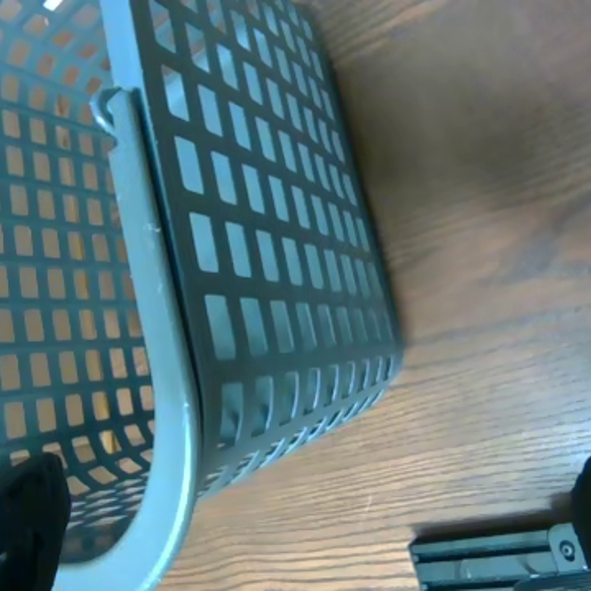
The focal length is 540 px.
Input: Where do I need to move, side to side and up and down, to be pointing at the basket located at (x=18, y=142)? Tell me briefly.
Output: 222 millimeters left and 2 millimeters up to line up with the basket located at (x=18, y=142).
